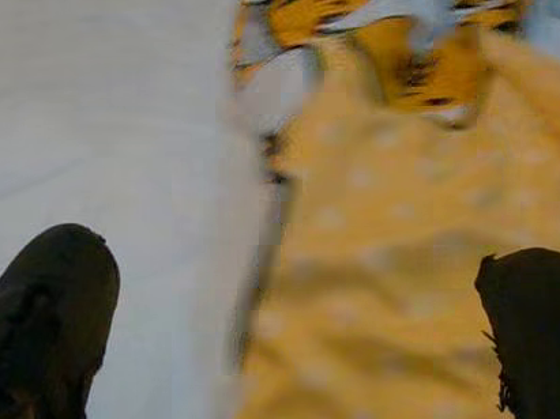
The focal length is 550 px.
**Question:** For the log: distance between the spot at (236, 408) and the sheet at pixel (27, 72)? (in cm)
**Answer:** Looks like 36.0cm.

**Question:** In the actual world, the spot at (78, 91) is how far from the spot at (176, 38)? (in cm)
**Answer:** It comes to 11.2cm.

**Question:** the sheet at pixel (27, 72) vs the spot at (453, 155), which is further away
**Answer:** The sheet at pixel (27, 72) sits farther back.

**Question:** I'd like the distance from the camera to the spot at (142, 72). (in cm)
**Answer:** The spot at (142, 72) sits about 45.7cm away.

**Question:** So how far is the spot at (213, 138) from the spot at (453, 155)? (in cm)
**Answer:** Around 17.4cm.

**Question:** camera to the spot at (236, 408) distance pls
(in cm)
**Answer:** 24.2cm, roughly.

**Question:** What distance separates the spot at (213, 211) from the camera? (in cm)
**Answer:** About 32.9cm.

